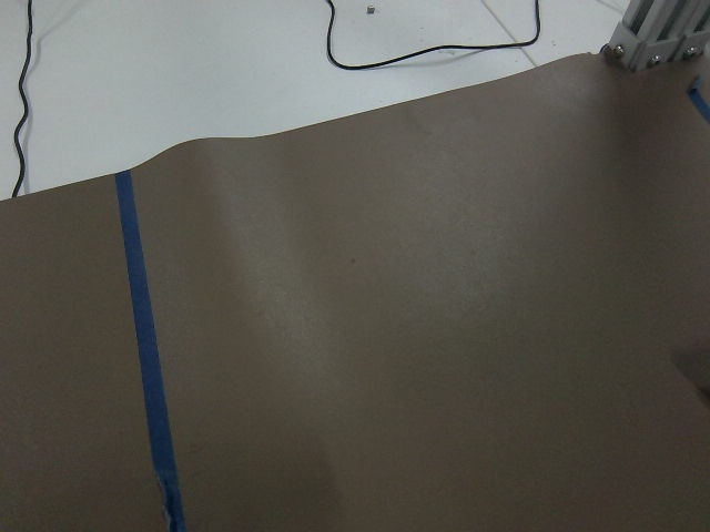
[request] How far from the camera would you say the spot at column 469, row 325 is?
(A) 94 cm
(B) 51 cm
(C) 171 cm
(D) 28 cm
[reply] D
[request] What's the camera depth reading for the spot at column 415, row 320?
(A) 28 cm
(B) 56 cm
[reply] A
[request] how far apart the spot at column 540, row 234 and the spot at column 415, row 320
(A) 18 cm
(B) 5 cm
(C) 3 cm
(D) 10 cm
[reply] D
[request] farther from camera: the spot at column 49, row 26 or the spot at column 540, row 234?
(A) the spot at column 540, row 234
(B) the spot at column 49, row 26
[reply] B
[request] How far does the spot at column 402, row 143 lie from the point of view of this shot?
(A) 35 cm
(B) 18 cm
(C) 68 cm
(D) 10 cm
[reply] A
[request] Is the spot at column 455, row 410 more than 40 cm from where the picture was taken?
(A) No
(B) Yes
[reply] A
